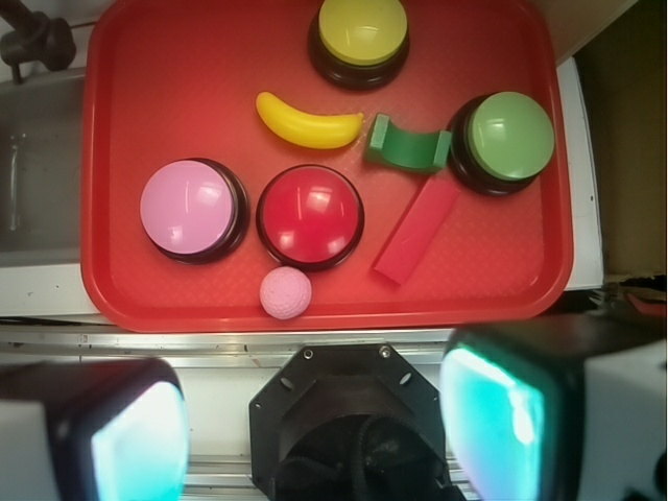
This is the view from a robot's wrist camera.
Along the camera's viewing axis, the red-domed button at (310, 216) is 25.9 cm out.
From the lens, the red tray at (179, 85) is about 28.8 cm away.
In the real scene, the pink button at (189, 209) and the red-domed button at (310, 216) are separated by 8.9 cm, point to point.
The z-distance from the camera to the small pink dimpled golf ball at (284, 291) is 25.4 cm.
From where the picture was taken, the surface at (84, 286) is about 26.9 cm away.
